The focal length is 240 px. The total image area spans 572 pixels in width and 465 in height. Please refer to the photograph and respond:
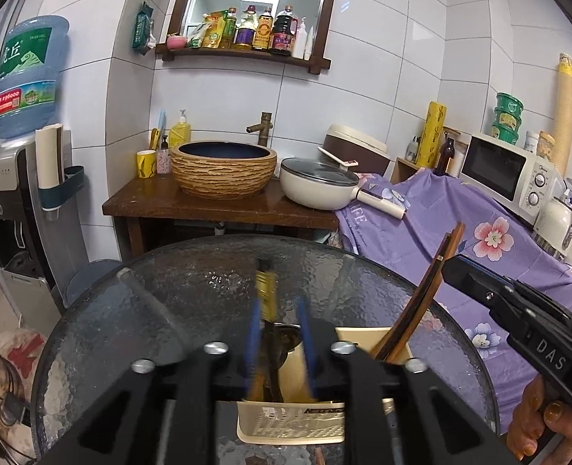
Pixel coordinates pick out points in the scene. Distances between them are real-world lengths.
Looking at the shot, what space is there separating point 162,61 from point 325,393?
48.36 inches

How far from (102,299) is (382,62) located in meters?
1.405

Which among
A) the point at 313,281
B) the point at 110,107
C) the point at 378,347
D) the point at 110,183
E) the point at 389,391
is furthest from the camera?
the point at 110,183

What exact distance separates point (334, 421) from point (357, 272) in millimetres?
419

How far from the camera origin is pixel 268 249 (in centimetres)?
56.7

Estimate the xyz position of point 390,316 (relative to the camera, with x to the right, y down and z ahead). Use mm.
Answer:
(206, 163, 421)

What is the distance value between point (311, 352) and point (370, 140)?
1021mm

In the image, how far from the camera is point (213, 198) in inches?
29.19

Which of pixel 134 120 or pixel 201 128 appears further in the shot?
pixel 201 128

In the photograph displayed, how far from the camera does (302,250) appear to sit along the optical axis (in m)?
0.584

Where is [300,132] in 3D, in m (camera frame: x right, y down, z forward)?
(0.069, -0.469, 1.067)

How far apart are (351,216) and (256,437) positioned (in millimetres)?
727

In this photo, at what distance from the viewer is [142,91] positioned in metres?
0.740

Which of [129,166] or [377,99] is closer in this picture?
[129,166]

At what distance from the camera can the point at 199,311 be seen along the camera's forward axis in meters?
0.362

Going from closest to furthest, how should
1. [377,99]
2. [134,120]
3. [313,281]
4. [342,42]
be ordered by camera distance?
[313,281], [134,120], [342,42], [377,99]

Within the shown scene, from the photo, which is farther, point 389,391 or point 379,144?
point 379,144

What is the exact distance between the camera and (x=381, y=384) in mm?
63

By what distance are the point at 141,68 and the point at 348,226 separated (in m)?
1.014

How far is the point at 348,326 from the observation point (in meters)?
0.388

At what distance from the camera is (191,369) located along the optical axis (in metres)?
0.065

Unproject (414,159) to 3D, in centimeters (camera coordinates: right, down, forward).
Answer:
(68.5, -39.2, 111.7)

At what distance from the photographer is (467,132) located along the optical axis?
87.1cm
